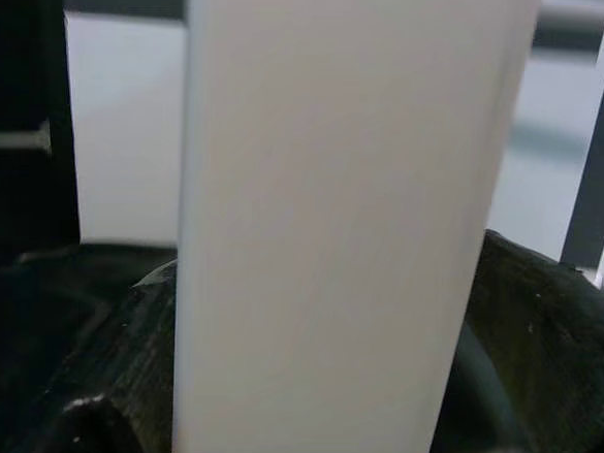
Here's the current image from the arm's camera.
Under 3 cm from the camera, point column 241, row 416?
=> No
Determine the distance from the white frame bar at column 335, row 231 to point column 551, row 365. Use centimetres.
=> Approximately 3.9 cm
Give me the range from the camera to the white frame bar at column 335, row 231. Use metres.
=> Approximately 0.060 m
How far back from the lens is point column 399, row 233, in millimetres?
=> Approximately 61 mm
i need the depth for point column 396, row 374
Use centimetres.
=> Approximately 6.6 cm
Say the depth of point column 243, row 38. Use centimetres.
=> Approximately 5.5 cm
